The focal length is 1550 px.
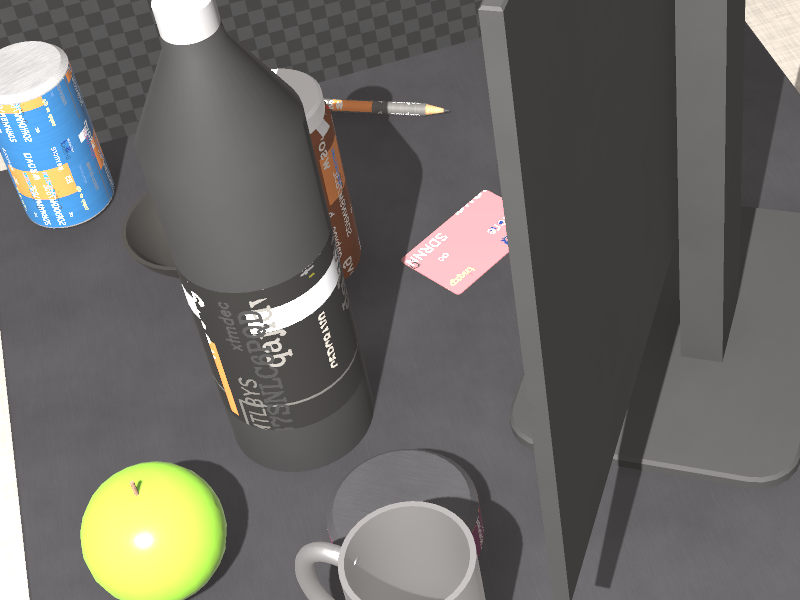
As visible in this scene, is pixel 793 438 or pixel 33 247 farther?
pixel 33 247

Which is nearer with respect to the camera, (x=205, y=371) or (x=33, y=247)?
(x=205, y=371)

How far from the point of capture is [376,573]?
2.605ft

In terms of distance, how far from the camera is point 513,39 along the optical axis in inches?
19.30

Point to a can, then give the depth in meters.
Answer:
(50, 138), 1.048 meters

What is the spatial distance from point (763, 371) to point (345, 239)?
0.278 metres

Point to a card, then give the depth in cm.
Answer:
(463, 245), 103.9 cm

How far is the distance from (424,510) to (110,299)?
0.368 m

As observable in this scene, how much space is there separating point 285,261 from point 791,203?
0.386 meters

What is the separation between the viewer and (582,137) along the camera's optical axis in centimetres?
60.4

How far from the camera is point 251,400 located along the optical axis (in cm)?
88.3

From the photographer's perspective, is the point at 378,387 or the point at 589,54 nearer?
the point at 589,54

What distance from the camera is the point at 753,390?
0.908 meters

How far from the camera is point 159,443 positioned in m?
0.957

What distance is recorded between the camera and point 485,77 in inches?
45.69

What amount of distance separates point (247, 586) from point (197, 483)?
0.227 feet

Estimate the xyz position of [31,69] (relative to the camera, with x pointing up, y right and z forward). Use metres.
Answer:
(0.154, -0.246, 1.039)

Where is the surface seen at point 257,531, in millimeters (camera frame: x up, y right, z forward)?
(-134, -83, 900)

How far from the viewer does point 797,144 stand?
106.2 centimetres
